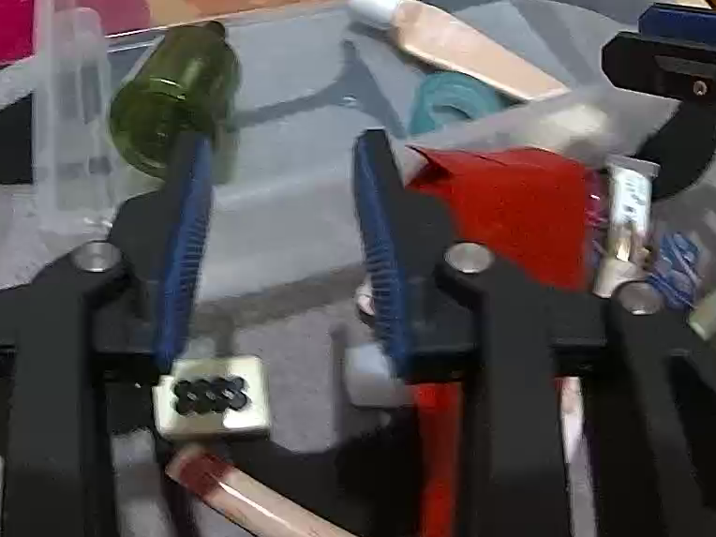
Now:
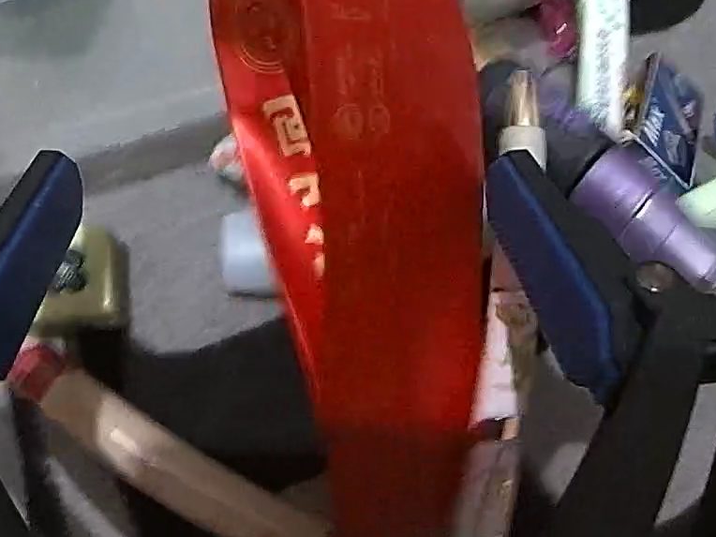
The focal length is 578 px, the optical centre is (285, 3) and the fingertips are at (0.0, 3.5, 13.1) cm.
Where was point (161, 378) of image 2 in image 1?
[298, 470]
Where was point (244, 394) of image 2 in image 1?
[360, 478]
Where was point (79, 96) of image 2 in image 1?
[222, 249]
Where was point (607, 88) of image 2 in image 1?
[632, 249]
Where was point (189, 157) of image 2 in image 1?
[316, 302]
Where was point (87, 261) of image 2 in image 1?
[248, 388]
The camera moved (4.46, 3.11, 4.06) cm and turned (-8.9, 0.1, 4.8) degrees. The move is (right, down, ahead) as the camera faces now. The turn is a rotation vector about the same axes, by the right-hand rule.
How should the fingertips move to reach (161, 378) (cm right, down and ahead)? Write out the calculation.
In image 1: (298, 470)
Lens distortion: too large to triangulate
Depth by eye ≈ 11.5 cm
Right of the camera ≈ -3.0 cm
Down from the camera ≈ 9.0 cm
From the fingertips = (right, down, depth) - fingertips = (-3.0, 9.0, 11.5) - (0.0, 3.5, 13.1) = (-3.0, 5.5, -1.6) cm
Would closing now pinch that exact spot? no
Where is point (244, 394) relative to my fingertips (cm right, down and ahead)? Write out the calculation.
In image 1: (360, 478)
Lens distortion: too large to triangulate
Depth by eye ≈ 11.3 cm
Right of the camera ≈ -1.0 cm
Down from the camera ≈ 9.2 cm
From the fingertips = (right, down, depth) - fingertips = (-1.0, 9.2, 11.3) - (0.0, 3.5, 13.1) = (-1.0, 5.7, -1.8) cm
Would closing now pinch that exact spot? no
